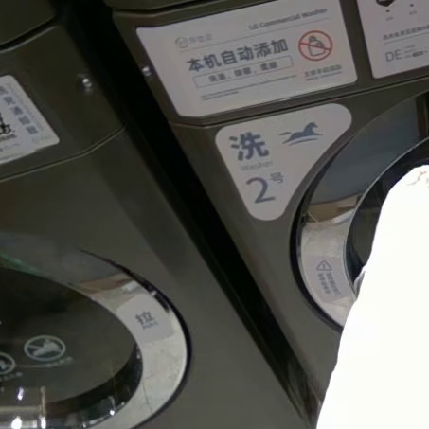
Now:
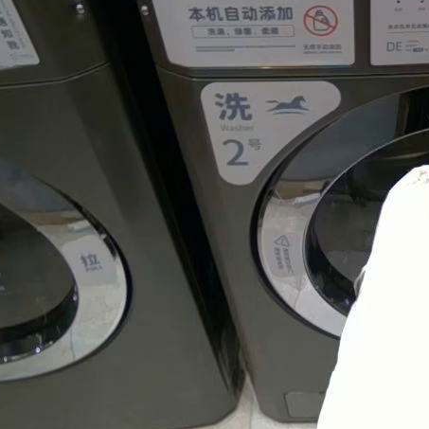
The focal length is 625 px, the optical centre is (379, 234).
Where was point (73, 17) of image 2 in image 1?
[82, 92]
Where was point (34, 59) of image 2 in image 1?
[54, 139]
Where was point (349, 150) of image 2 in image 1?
[371, 165]
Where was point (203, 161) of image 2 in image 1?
[231, 203]
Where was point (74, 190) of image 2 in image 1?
[116, 255]
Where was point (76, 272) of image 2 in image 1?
[134, 331]
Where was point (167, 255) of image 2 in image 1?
[216, 299]
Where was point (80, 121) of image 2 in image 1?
[109, 188]
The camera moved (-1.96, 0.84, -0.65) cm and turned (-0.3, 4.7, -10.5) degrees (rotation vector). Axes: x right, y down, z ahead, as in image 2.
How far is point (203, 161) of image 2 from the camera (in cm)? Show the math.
In image 1: (231, 203)
Lens distortion: small
Without the rotation = (231, 203) rotated by (0.3, -4.7, 10.5) degrees = (185, 167)
Parallax in x = 185 - 203 = -18 px
Pixels from centre = 185 - 379 = -194 px
Depth = (focal length * move right - pixels from centre * move ahead) / parallax = (625 * (-1.96) - (-194) * (-0.65)) / (-18) = (-1225 - 126.1) / (-18) = -1351.1 / (-18) = 75.1 cm
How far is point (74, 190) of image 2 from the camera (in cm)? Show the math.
In image 1: (116, 255)
Lens distortion: small
Without the rotation = (116, 255) rotated by (0.3, -4.7, 10.5) degrees = (55, 198)
Parallax in x = 55 - 74 = -19 px
Pixels from centre = 55 - 379 = -324 px
Depth = (focal length * move right - pixels from centre * move ahead) / parallax = (625 * (-1.96) - (-324) * (-0.65)) / (-19) = (-1225 - 210.6) / (-19) = -1435.6 / (-19) = 75.6 cm
